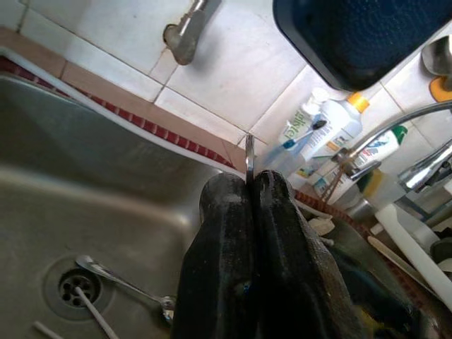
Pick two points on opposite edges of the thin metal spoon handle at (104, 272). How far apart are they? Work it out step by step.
True size ≈ 11.8 cm
Opposite edges: (77, 257), (154, 301)
Apparent size = √((154 - 77)² + (301 - 257)²) = 89 px
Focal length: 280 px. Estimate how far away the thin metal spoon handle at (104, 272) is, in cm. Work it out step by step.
Distance from the camera = focal length × true size / apparent size = 280 × 11.8 / 89 = 37.1 cm
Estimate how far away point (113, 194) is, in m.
0.44
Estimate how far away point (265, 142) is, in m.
0.58
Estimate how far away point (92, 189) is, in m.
0.42
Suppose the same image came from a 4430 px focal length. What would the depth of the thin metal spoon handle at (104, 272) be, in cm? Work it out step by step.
Distance from the camera = focal length × true size / apparent size = 4430 × 11.8 / 89 = 587.3 cm
